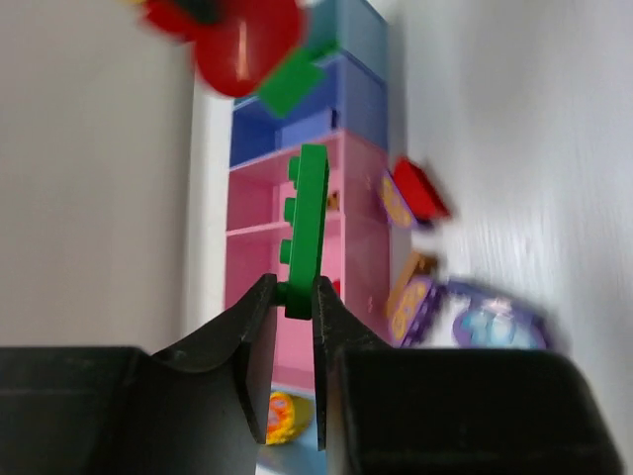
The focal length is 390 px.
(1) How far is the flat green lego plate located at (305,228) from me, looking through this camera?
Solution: 14.1 cm.
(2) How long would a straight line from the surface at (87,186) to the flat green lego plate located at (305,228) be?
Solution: 50.4 cm.
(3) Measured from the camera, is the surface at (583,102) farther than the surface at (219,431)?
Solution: Yes.
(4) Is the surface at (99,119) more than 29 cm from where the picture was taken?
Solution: Yes.
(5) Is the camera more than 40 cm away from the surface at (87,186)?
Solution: Yes.
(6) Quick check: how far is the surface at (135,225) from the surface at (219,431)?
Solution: 57.6 cm.
